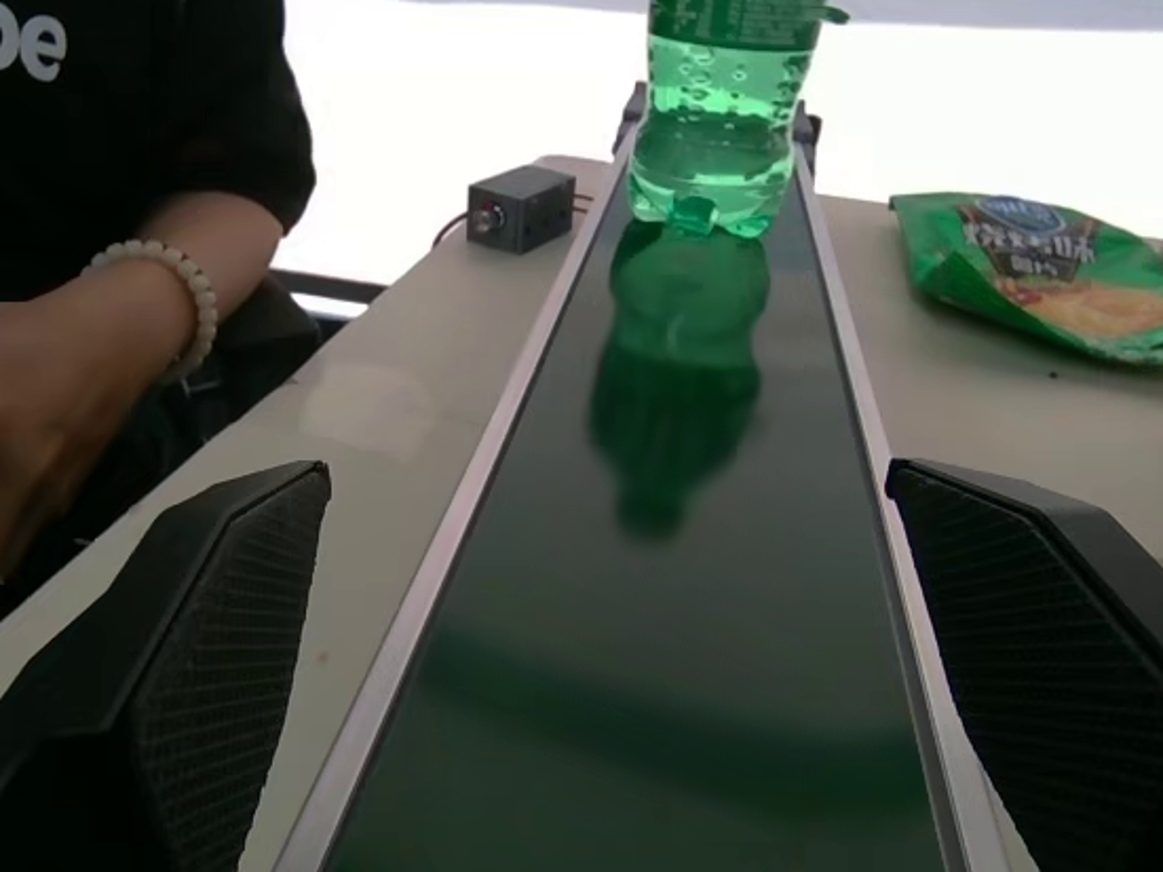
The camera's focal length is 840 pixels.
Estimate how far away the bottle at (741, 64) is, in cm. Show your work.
Physical size ≈ 5.5 cm
Edges: (648, 54), (805, 71)
Apparent size = sqrt((805 - 648)^2 + (71 - 54)^2) = 158 px
Depth = focal length * physical size / apparent size = 840 * 5.5 / 158 = 29.2 cm
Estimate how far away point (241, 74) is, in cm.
49.1
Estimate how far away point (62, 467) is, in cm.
33.3
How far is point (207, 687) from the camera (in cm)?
6.8
